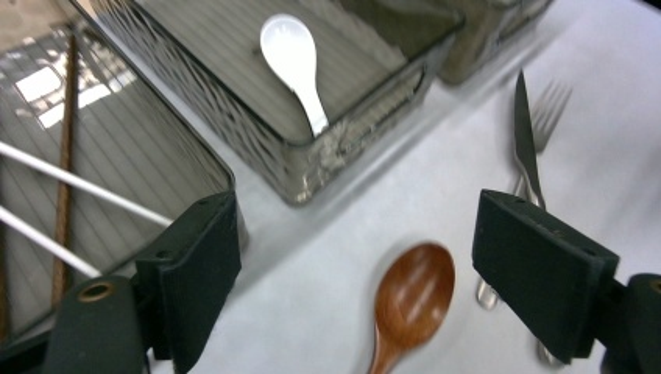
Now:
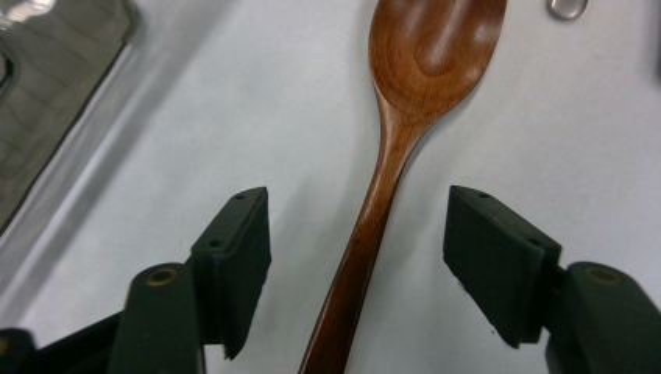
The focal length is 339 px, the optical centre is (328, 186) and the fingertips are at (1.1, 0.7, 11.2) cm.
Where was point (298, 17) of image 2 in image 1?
[337, 264]
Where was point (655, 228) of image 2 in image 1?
out of view
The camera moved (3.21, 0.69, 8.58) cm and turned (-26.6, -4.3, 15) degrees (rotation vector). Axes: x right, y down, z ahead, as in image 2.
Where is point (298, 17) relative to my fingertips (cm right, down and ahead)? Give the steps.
In image 1: (337, 264)
Lens distortion: small
Corrected for the turn = (337, 264) rotated by (26.6, 4.3, -15) degrees = (362, 97)
Disparity in y = 97 - 17 = 80 px
Pixels from centre = 97 - 186 = -89 px
Depth = (focal length * move down - pixels from centre * move ahead) / disparity = (339 * 0.69 - (-89) * 8.58) / 80 = (233.91 - (-763.62)) / 80 = 997.53 / 80 = 12.5 cm
Right of the camera = (x - centre x) * depth / focal length = (298 - 328) * 12.5 / 339 = -1.1 cm
Down from the camera = (y - centre y) * depth / focal length = (17 - 186) * 12.5 / 339 = -6.2 cm
Offset = (right, down, depth) - fingertips = (-1.1, -6.2, 12.5) - (1.1, 0.7, 11.2) = (-2.2, -6.9, 1.3) cm
Between the fingers? no
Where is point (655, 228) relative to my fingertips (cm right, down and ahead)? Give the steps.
In image 1: out of view, so can't triangulate
Depth ≈ 11.8 cm
Right of the camera = (x - centre x) * depth / focal length = (655 - 328) * 11.8 / 339 = 11.4 cm
Down from the camera = (y - centre y) * depth / focal length = (228 - 186) * 11.8 / 339 = 1.5 cm
Offset = (right, down, depth) - fingertips = (11.4, 1.5, 11.8) - (1.1, 0.7, 11.2) = (10.3, 0.8, 0.6) cm
Between the fingers? no
